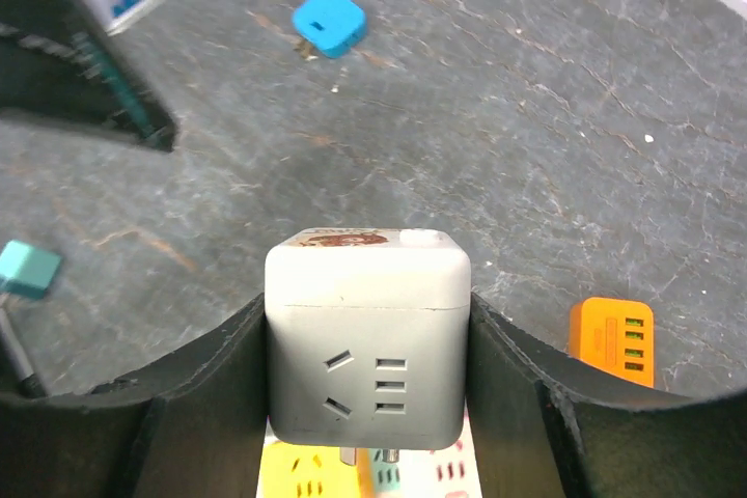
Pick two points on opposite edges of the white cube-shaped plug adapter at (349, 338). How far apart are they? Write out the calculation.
Actual size ≈ 5.4 cm
Edges: (268, 337), (466, 340)
Size in the image = √((466 − 268)² + (340 − 337)²) = 198 px
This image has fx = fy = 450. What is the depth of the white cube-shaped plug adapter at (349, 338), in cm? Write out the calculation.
Distance = focal length × actual size / size in the image = 450 × 5.4 / 198 = 12.3 cm
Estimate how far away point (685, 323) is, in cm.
34.4
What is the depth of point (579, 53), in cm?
41.7
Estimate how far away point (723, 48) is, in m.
0.399
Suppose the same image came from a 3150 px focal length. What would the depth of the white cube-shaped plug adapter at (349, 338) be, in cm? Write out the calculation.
Distance = focal length × actual size / size in the image = 3150 × 5.4 / 198 = 85.9 cm
